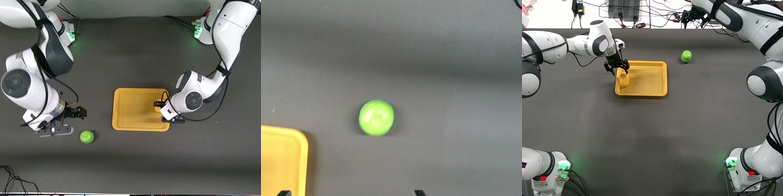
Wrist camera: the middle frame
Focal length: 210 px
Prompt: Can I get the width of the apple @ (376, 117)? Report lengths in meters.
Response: around 0.070 meters

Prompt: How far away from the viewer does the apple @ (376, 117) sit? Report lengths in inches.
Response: around 15.3 inches

